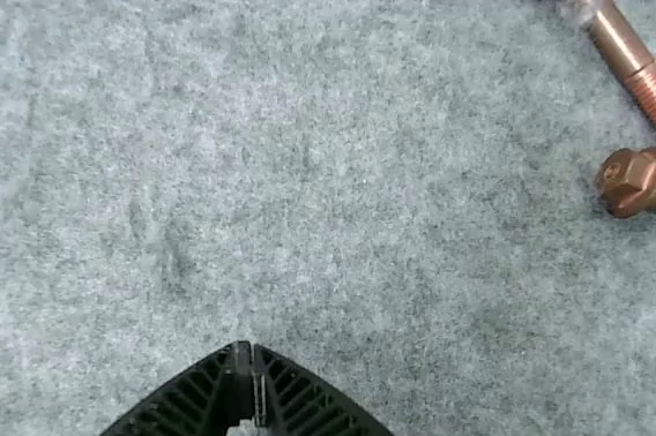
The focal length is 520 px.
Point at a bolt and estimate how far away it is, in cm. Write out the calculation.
Pixel: (626, 185)
Endpoints: (625, 148), (625, 217)
Size in pixels = 217 - 148 = 69 px
Actual size: about 1.9 cm
Depth = focal length * actual size / size in pixels = 520 * 1.9 / 69 = 14.3 cm
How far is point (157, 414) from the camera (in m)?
0.101
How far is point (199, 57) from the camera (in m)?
0.164
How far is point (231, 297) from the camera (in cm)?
15.1
